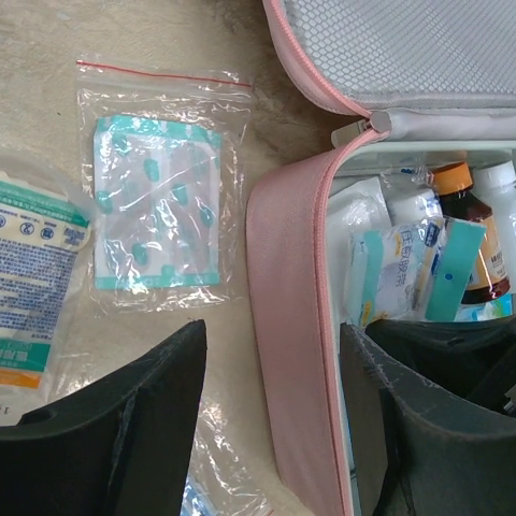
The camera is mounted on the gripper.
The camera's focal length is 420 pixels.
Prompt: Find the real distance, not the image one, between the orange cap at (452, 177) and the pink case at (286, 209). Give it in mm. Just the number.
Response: 142

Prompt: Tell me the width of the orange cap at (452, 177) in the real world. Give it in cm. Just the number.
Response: 1.8

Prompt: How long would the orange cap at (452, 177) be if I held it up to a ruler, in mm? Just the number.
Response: 26

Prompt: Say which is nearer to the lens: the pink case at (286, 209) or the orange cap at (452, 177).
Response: pink case

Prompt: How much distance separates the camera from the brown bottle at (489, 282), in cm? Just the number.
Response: 29.6

